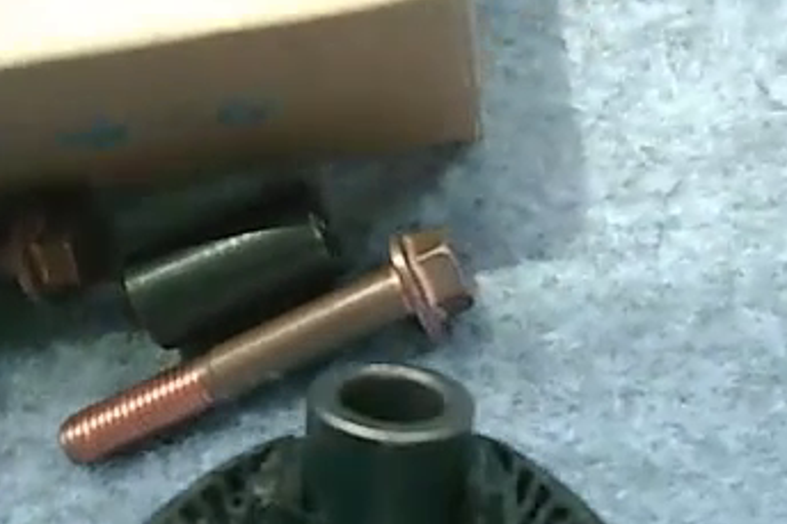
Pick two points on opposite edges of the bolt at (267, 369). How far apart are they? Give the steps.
True span ~ 7.2 cm
Endpoints: (106, 459), (458, 264)
Apparent span = sqrt((458 - 106)**2 + (459 - 264)**2) = 402 px
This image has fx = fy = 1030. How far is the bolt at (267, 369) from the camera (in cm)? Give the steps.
Distance = focal length * true span / apparent span = 1030 * 7.2 / 402 = 18.4 cm
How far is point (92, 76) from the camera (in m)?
0.151
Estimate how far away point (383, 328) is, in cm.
18.2
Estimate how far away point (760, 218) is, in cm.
17.9
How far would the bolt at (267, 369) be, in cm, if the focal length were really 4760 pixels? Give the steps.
Distance = focal length * true span / apparent span = 4760 * 7.2 / 402 = 85.3 cm
